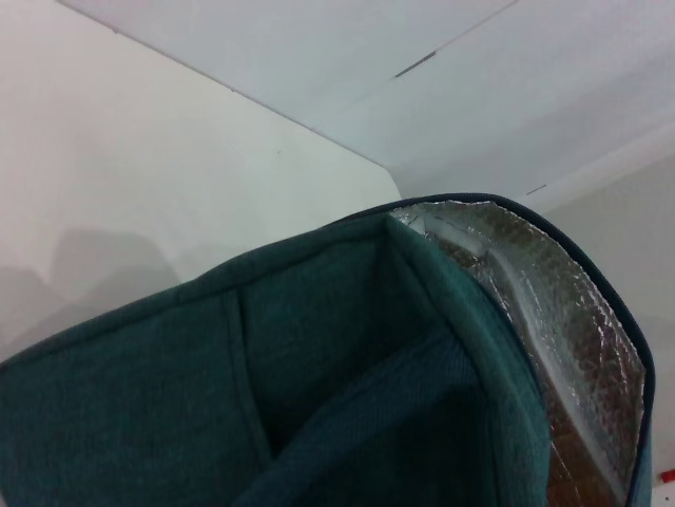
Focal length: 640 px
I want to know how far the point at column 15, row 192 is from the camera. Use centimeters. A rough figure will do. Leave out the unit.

28

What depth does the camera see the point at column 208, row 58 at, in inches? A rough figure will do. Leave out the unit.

18

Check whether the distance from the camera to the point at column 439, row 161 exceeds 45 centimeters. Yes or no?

yes

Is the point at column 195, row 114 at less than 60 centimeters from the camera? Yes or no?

yes

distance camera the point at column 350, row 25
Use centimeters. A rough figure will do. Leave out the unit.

49

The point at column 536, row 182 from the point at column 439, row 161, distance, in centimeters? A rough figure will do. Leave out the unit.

34

